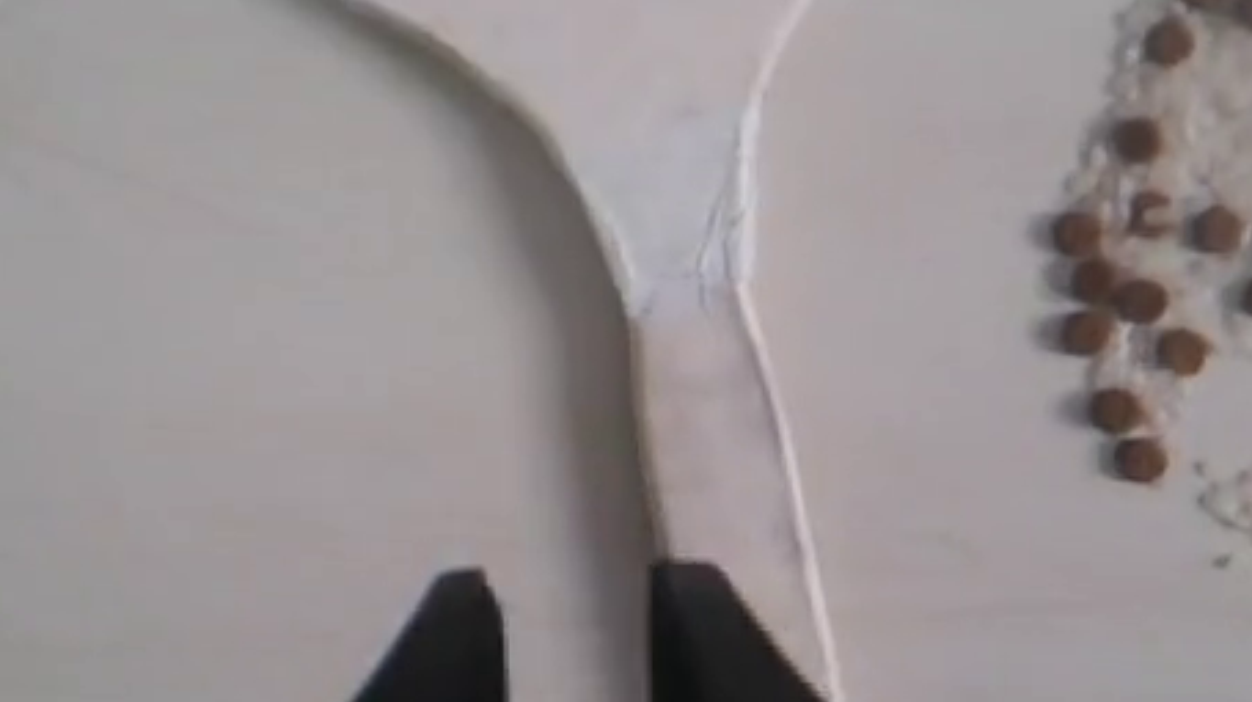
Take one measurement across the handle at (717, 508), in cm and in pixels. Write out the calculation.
Real span ≈ 2.5 cm
Opposite edges: (656, 522), (799, 491)
Apparent span = √((799 - 656)² + (522 - 491)²) = 146 px
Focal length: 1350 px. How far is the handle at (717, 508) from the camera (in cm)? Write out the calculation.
Distance from the camera = focal length · real span / apparent span = 1350 · 2.5 / 146 = 23.1 cm
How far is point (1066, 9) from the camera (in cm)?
22.9
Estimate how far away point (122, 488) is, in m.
0.242
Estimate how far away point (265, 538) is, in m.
0.240
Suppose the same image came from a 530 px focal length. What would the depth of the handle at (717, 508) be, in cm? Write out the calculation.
Distance from the camera = focal length · real span / apparent span = 530 · 2.5 / 146 = 9.1 cm
